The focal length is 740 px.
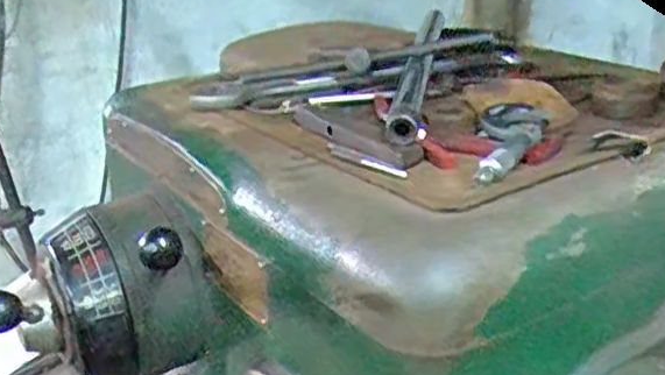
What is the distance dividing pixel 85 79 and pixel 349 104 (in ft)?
4.697

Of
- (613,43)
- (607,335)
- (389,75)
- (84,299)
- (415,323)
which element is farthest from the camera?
(613,43)

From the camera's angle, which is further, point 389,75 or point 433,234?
point 389,75

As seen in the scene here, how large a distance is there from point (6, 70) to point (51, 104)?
0.136m

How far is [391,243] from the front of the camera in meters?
0.442

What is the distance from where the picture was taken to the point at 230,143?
0.624m

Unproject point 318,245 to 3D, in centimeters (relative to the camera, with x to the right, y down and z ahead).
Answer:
(-0.9, 3.6, 47.2)

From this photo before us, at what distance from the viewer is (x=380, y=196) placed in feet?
1.577

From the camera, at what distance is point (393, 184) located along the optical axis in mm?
502

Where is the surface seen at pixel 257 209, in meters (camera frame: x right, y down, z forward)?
(-0.053, 0.015, 0.531)

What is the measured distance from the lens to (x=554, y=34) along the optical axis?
202.7cm

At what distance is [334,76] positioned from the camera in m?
0.730

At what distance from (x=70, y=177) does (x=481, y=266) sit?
6.399 feet

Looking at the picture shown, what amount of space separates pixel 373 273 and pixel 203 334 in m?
0.284

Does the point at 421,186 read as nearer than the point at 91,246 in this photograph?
Yes

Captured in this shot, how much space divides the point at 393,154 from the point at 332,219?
0.102 metres

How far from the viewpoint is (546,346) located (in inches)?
17.94

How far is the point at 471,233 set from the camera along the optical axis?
1.459 feet

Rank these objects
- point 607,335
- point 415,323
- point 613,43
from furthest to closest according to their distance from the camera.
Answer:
point 613,43, point 607,335, point 415,323

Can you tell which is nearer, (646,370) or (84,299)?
(646,370)

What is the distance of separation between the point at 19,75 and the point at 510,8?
136.2 cm

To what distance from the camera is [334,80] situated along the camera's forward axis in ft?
2.397

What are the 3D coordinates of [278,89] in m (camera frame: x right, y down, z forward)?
(-0.050, -0.092, 0.695)
